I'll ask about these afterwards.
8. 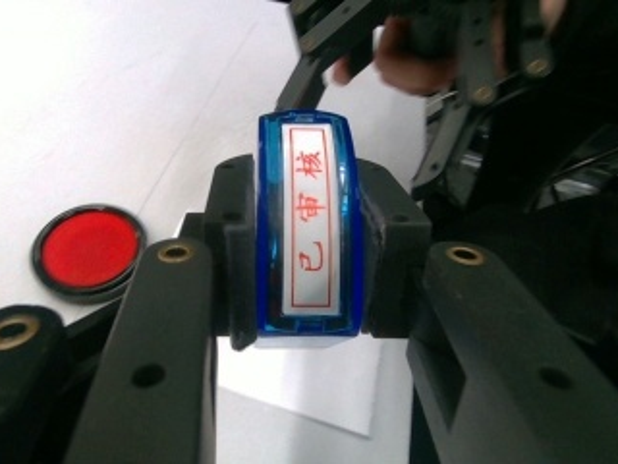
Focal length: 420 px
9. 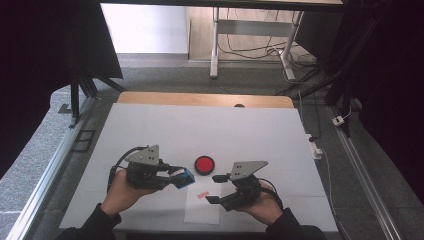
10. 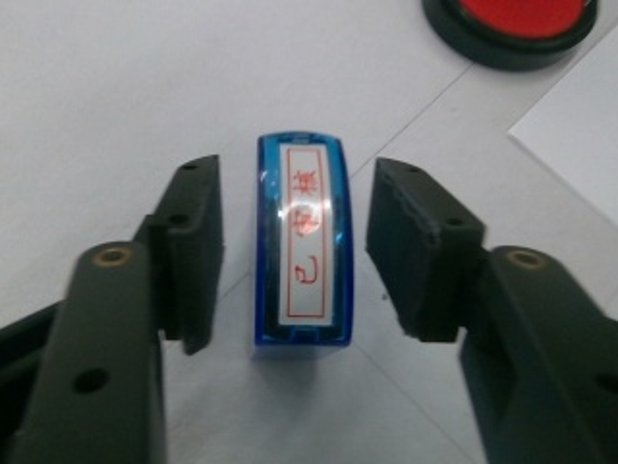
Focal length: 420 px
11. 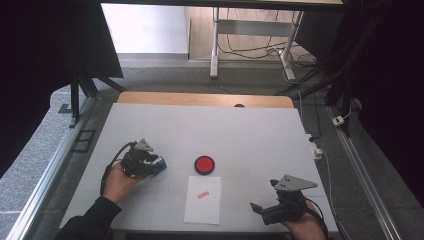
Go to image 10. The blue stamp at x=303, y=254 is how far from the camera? 8.5 cm
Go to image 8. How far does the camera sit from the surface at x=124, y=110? 34.2 cm
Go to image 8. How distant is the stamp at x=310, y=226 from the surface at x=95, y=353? 5.1 cm
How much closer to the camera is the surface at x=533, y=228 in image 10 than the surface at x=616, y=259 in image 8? 17.7 cm
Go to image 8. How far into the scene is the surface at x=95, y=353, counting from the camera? 7.0 cm
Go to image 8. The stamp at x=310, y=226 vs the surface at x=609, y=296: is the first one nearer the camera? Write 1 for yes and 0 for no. 1
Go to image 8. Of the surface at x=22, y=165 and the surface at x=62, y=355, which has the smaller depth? the surface at x=62, y=355
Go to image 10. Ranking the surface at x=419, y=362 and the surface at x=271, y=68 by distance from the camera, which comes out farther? the surface at x=271, y=68
